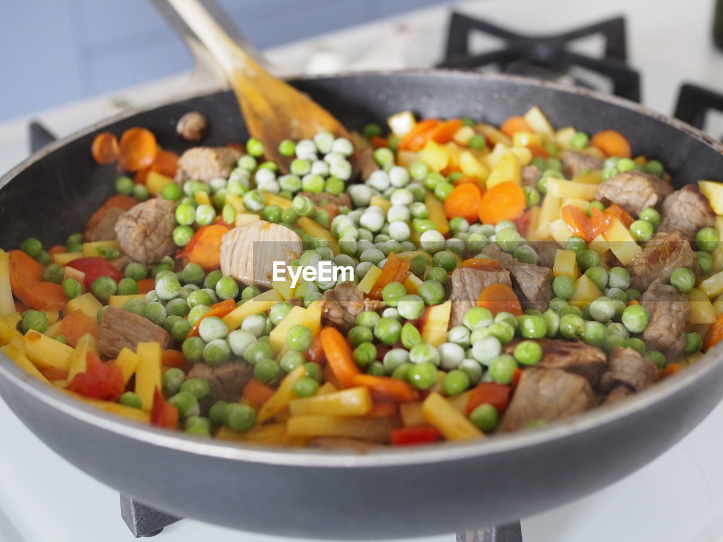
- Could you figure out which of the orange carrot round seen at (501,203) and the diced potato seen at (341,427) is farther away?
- The orange carrot round
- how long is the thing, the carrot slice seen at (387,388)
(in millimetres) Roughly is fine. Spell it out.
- Twenty-two millimetres
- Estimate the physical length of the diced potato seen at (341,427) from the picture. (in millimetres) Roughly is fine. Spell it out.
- Thirty-three millimetres
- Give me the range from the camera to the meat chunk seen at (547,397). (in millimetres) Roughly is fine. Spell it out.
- Three hundred forty-six millimetres
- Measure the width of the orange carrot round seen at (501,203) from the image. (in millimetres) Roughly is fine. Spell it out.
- Twenty-two millimetres
